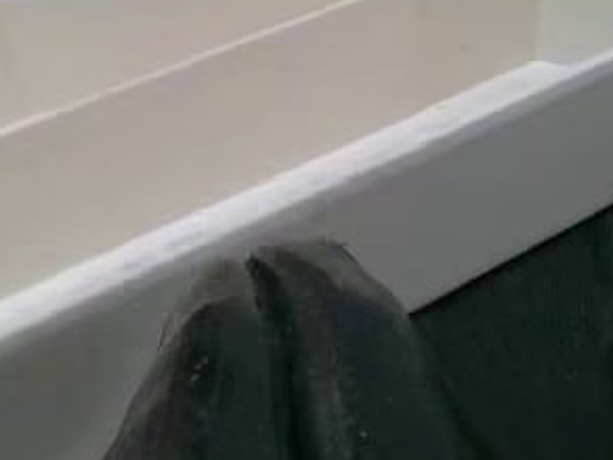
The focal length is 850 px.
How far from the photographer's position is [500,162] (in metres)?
0.127

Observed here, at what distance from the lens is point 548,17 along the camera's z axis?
0.171m

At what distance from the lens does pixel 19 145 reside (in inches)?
4.74

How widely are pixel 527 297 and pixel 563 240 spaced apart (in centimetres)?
1.5

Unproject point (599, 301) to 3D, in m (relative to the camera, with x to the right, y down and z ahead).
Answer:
(0.043, 0.011, 0.134)

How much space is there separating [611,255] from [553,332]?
0.021 metres

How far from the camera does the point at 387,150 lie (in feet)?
0.384

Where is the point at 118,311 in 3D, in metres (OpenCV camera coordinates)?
(-0.022, 0.010, 0.098)

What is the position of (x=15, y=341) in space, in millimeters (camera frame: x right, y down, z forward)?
(-33, 13, 94)

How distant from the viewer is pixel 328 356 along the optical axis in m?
0.069

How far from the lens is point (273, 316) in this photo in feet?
0.250

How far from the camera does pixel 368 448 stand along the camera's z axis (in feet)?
0.206

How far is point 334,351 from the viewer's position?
0.229ft

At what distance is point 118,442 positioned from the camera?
0.070m

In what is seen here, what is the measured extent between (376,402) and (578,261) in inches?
3.34
